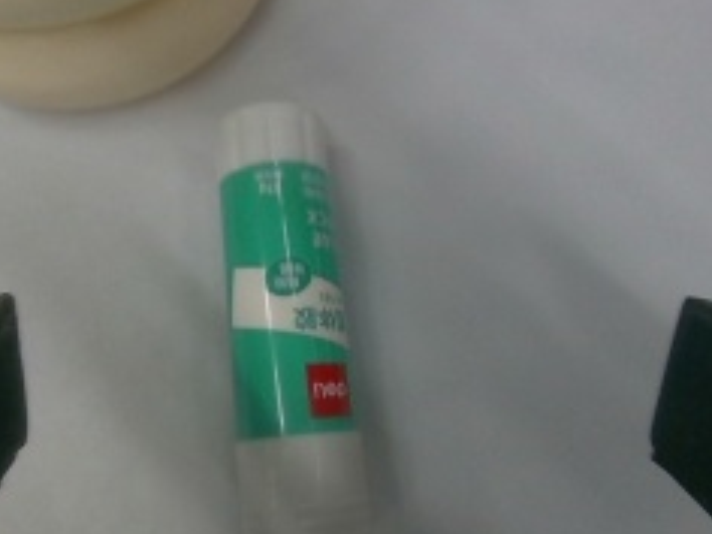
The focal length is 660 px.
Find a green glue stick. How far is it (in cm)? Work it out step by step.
Position in the image: (300, 454)
Edges: (234, 344), (345, 337)
Span in the image = sqrt((345 - 234)**2 + (344 - 337)**2) = 111 px
True span ~ 2.2 cm
Distance = focal length * true span / span in the image = 660 * 2.2 / 111 = 13.1 cm
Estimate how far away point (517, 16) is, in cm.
17.2
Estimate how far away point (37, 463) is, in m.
0.147
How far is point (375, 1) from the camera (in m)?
0.174
